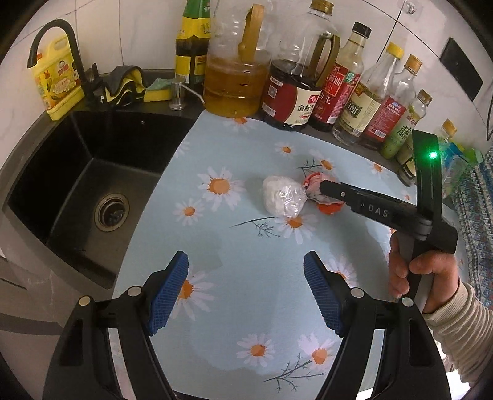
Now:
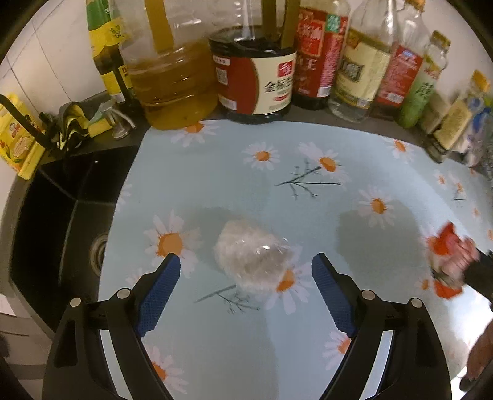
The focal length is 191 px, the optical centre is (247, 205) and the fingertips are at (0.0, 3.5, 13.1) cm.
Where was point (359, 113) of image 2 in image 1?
[352, 140]
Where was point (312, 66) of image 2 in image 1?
[328, 101]
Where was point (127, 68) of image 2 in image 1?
[208, 59]
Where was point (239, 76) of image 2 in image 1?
[283, 95]
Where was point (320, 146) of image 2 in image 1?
[323, 153]
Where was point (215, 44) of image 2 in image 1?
[275, 69]
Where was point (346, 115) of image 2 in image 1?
[342, 139]
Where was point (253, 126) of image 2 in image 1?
[280, 130]
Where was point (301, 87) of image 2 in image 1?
[317, 113]
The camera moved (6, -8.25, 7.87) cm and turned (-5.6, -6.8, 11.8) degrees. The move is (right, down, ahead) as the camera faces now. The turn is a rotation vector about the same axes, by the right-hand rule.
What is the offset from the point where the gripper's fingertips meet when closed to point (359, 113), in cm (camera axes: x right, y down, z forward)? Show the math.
Match in image 1: (352, 140)
Lens distortion: too large to triangulate
Estimated depth: about 21.3 cm
Right of the camera: about 15.9 cm
Down from the camera: about -13.1 cm
From the fingertips = (right, down, depth) - fingertips = (15.9, -13.1, 21.3) - (0.0, 3.5, 13.1) = (15.9, -16.6, 8.2) cm
Between the fingers? no
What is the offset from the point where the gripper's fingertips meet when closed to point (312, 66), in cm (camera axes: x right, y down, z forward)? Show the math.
Match in image 1: (328, 101)
Lens distortion: too large to triangulate
Estimated depth: about 17.6 cm
Right of the camera: about 8.0 cm
Down from the camera: about -17.1 cm
From the fingertips = (right, down, depth) - fingertips = (8.0, -17.1, 17.6) - (0.0, 3.5, 13.1) = (8.0, -20.6, 4.5) cm
Between the fingers? no
